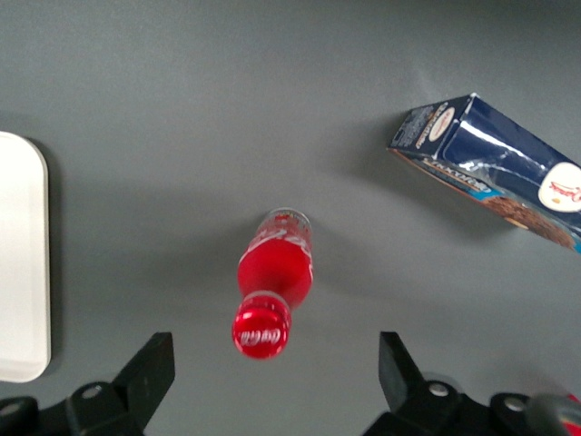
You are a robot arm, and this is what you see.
What is the distance between the camera and the spot at x=472, y=100?
A) 20.3 centimetres B) 11.5 centimetres C) 35.9 centimetres
Answer:
A) 20.3 centimetres
What is the distance between the camera and the spot at x=553, y=214?
A) 12.4 centimetres B) 21.7 centimetres
Answer:
B) 21.7 centimetres
What is the distance between the camera and the spot at x=73, y=182?
A) 34.1 centimetres B) 57.7 centimetres
Answer:
A) 34.1 centimetres
What is the distance between the camera and the spot at x=65, y=23?
A) 19.9 centimetres B) 30.8 centimetres C) 47.8 centimetres
Answer:
B) 30.8 centimetres
